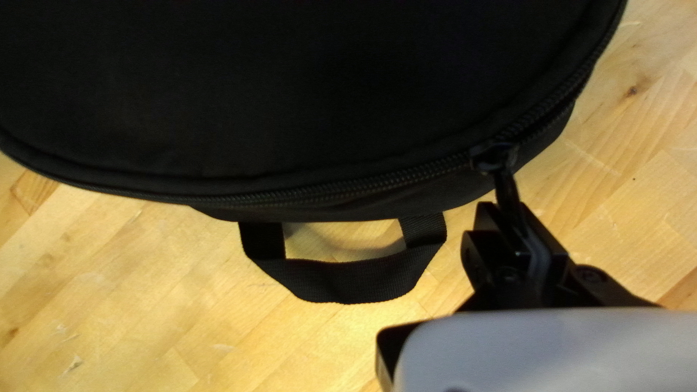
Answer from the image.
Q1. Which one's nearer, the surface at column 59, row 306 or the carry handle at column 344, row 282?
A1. the carry handle at column 344, row 282

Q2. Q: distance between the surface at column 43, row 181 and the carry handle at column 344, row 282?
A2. approximately 233 millimetres

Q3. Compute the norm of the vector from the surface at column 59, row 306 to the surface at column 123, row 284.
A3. approximately 52 millimetres

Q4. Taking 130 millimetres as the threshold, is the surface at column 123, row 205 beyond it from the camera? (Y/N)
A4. Y

